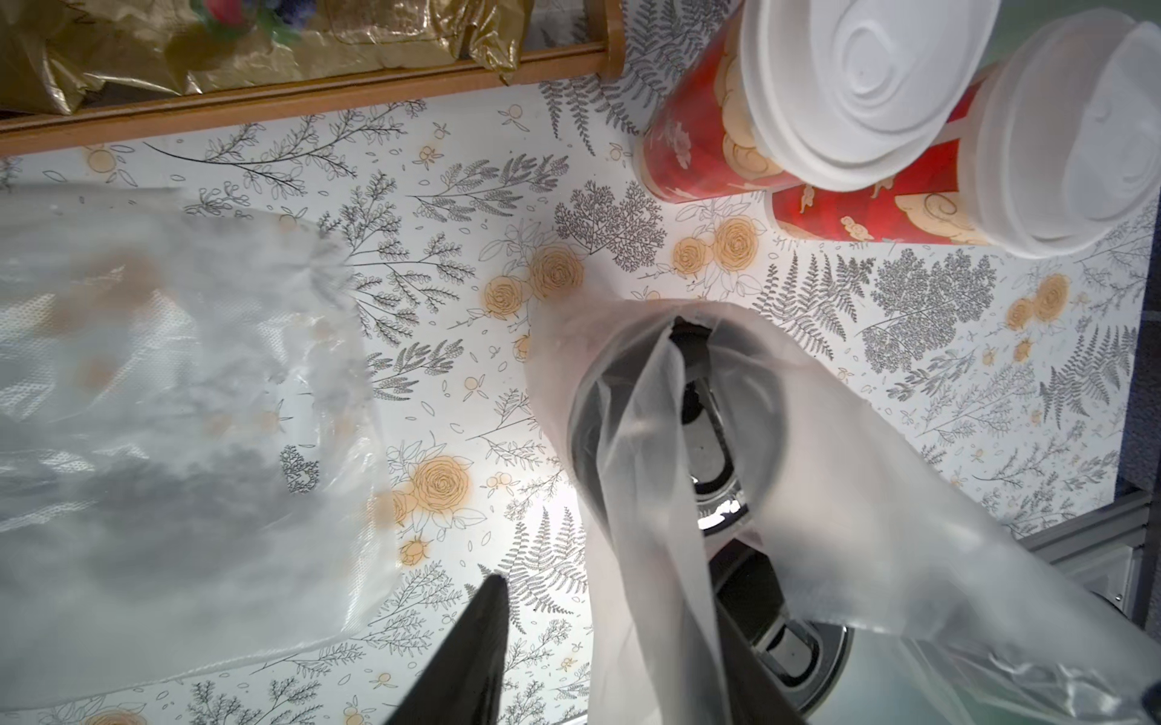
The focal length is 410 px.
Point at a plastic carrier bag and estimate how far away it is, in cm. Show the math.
Location: (195, 545)
Endpoints: (198, 217), (198, 670)
Size in pixels = 670 − 217 = 453 px
True size ≈ 30.1 cm
Depth = focal length × true size / size in pixels = 410 × 30.1 / 453 = 27.2 cm
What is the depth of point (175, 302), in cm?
25.1
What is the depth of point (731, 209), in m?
0.32
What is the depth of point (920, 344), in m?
0.39
